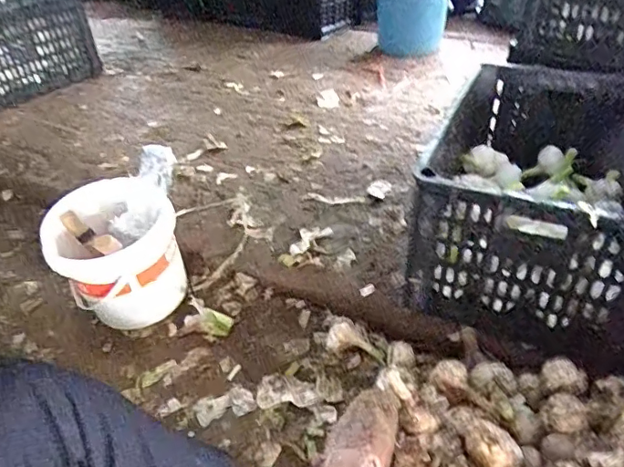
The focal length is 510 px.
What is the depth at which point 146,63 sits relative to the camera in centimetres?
169.3

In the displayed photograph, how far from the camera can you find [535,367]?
0.698 meters

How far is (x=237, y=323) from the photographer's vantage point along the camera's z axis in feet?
2.854

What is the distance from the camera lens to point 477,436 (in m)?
0.585

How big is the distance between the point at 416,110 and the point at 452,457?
3.063ft

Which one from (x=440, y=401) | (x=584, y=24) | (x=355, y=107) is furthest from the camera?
(x=355, y=107)

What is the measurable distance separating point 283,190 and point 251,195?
79 millimetres

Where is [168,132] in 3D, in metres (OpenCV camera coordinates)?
(-0.343, -0.240, 1.224)

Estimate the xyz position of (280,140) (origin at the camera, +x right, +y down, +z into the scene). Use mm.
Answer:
(-75, -223, 1222)

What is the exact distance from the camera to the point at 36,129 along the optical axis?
124.1 cm

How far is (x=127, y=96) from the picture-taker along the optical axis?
1.441 meters

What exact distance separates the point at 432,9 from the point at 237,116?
0.799m

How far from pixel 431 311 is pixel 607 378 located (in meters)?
0.230

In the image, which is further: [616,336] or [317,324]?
[317,324]

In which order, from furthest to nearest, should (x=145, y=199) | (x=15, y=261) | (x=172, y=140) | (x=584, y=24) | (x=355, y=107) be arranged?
(x=355, y=107), (x=172, y=140), (x=15, y=261), (x=584, y=24), (x=145, y=199)

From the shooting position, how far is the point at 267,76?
1546 mm

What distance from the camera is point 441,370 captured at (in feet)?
2.189

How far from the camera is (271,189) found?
1.051 meters

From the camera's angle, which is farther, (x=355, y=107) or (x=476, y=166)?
(x=355, y=107)

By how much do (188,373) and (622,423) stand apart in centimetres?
57.4

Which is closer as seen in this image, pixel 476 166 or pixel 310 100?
pixel 476 166

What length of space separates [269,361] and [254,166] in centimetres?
46.0

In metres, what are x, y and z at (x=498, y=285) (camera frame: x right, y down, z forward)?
(0.245, 0.069, 0.673)
